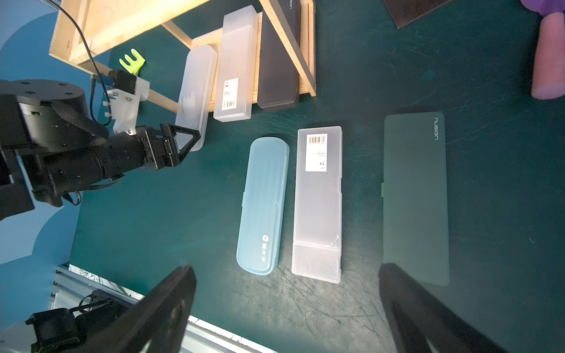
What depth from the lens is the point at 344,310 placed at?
0.928 ft

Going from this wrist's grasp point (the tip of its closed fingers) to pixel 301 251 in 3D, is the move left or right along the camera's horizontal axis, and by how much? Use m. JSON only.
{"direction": "right", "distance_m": 0.029}

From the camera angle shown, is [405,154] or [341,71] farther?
[341,71]

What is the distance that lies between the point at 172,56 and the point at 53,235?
596mm

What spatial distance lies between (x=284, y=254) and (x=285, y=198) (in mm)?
86

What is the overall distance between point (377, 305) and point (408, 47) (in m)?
0.356

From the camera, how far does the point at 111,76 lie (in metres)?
0.307

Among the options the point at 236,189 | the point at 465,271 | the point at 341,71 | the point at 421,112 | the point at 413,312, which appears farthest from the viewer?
the point at 236,189

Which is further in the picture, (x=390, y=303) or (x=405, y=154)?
(x=405, y=154)

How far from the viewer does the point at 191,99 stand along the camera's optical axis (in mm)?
414

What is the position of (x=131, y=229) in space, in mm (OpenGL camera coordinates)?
(-378, -145, -494)

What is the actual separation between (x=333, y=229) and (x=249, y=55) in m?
0.318

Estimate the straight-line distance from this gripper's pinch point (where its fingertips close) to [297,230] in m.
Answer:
0.214

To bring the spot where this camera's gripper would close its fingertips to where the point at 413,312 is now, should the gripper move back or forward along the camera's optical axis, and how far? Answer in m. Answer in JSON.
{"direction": "back", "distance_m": 0.023}

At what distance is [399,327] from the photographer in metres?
0.081

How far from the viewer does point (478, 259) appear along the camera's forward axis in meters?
0.236

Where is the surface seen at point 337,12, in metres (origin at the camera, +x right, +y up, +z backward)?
(0.102, 0.264, -0.363)

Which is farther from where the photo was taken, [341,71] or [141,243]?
[141,243]

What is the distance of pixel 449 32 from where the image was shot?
28.7 centimetres

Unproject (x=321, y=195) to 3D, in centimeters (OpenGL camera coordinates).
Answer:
(6.0, -4.0, -30.0)

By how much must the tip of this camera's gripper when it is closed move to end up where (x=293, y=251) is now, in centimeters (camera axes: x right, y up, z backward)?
(1.7, -6.8, -20.6)

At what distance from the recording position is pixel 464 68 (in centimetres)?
27.3

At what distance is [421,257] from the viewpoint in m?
0.244

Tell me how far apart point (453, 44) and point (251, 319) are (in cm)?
50.4

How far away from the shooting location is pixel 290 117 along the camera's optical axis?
367mm

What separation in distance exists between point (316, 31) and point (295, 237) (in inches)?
13.75

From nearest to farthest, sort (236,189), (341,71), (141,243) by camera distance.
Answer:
1. (341,71)
2. (236,189)
3. (141,243)
